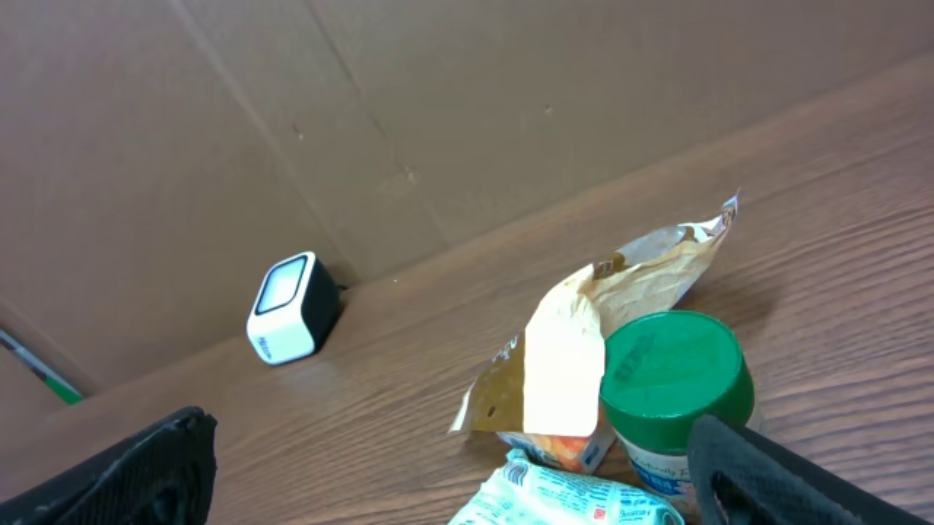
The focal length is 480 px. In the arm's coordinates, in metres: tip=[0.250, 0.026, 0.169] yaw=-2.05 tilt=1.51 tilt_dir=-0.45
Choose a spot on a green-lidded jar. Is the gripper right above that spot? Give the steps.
Green-lidded jar: at (676, 378)
Spot straight below the gripper: below the image
Offset right in the image ≈ 0.052 m
Offset up in the image ≈ 0.087 m
Image right, in the arm's axes = (cos(yaw), sin(yaw)) = (cos(-2.05), sin(-2.05)) = (-0.461, -0.887)
Image up, in the arm's axes = (-sin(yaw), cos(yaw)) = (0.887, -0.461)
Move = offset right × image right + offset up × image up = 0.052 × (-0.461, -0.887) + 0.087 × (0.887, -0.461) = (0.053, -0.086) m
Goal = tip + move = (0.250, 0.026) + (0.053, -0.086) = (0.303, -0.060) m
Distance to move = √(0.053² + (-0.086)²) = 0.101 m
Lined up (within 0.02 m)? 0.101 ≥ 0.02, so no
